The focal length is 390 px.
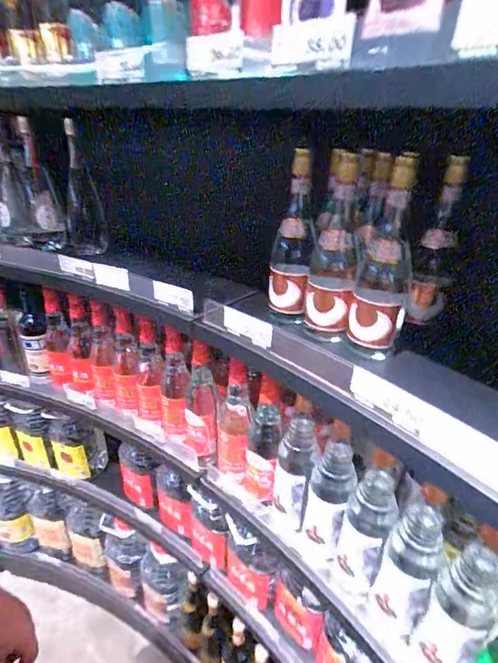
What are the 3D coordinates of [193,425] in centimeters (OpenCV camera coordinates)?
(-10.7, 18.2, 75.9)

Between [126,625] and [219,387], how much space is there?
96.7 cm

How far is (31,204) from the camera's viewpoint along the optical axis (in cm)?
88.3

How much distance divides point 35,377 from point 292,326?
69.7 centimetres

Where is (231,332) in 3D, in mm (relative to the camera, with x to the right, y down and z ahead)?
(-26, 1, 588)

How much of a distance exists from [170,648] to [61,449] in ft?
2.059

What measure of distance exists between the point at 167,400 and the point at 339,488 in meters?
0.382

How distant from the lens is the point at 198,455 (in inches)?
30.79

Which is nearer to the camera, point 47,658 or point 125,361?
point 125,361

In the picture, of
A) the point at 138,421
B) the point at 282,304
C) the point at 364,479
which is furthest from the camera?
the point at 138,421

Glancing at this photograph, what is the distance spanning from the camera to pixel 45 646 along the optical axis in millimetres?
1154

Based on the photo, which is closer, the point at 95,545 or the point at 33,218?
the point at 33,218

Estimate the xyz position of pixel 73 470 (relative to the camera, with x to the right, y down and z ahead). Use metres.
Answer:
(-0.488, 0.388, 1.087)

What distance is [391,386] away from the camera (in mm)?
423

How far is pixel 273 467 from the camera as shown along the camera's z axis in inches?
26.04

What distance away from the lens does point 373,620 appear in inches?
21.94

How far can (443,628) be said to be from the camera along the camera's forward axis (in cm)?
46.0

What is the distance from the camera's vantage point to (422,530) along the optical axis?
476 mm

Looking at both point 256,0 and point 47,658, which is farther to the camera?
point 47,658

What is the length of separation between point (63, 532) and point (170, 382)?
0.756 metres

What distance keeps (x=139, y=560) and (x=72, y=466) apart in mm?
318

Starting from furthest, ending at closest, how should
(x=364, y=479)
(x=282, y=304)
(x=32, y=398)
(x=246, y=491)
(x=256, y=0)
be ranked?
(x=32, y=398) > (x=246, y=491) > (x=282, y=304) > (x=364, y=479) > (x=256, y=0)

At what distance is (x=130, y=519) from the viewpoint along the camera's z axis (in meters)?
1.060
